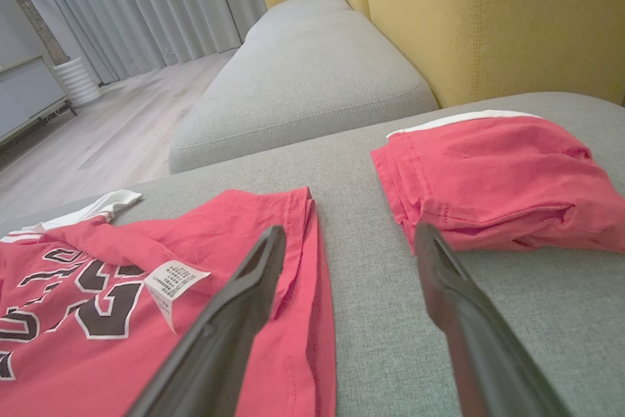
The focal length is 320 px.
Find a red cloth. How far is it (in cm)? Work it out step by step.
Pixel: (497, 178)
Opposite edges: (382, 184), (611, 184)
Span in pixels = 611 − 382 = 229 px
Physical span ≈ 15.3 cm
Distance = focal length × physical span ÷ span in pixels = 320 × 15.3 ÷ 229 = 21.4 cm
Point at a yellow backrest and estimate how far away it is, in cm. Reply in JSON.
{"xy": [511, 20], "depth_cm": 46.4}
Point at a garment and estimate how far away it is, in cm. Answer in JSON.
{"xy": [51, 346], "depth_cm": 21.9}
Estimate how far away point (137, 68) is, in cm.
345.6
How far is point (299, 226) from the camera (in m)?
0.254
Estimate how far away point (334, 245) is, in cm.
25.1
